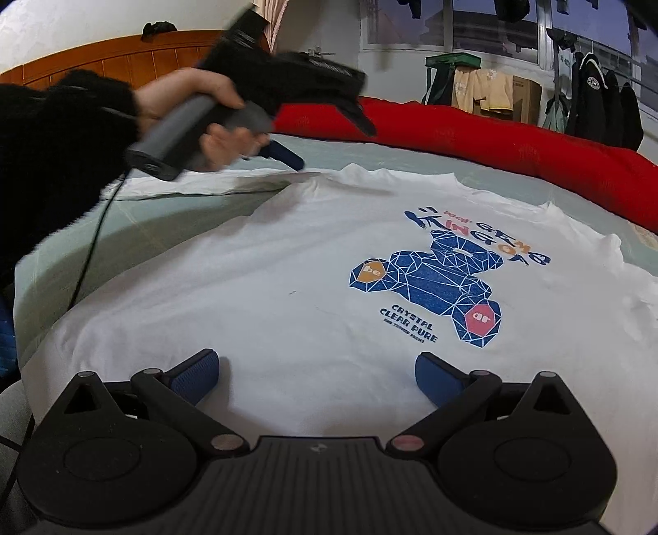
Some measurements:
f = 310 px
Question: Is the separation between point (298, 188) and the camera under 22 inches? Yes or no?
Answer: Yes

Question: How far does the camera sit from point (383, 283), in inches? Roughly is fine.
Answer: 7 inches

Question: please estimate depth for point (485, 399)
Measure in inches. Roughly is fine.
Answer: 3 inches

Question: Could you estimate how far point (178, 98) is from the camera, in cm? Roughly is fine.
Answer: 19 centimetres

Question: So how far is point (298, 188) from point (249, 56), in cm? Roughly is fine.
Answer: 16 centimetres

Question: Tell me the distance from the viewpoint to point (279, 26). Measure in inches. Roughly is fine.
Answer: 50 inches

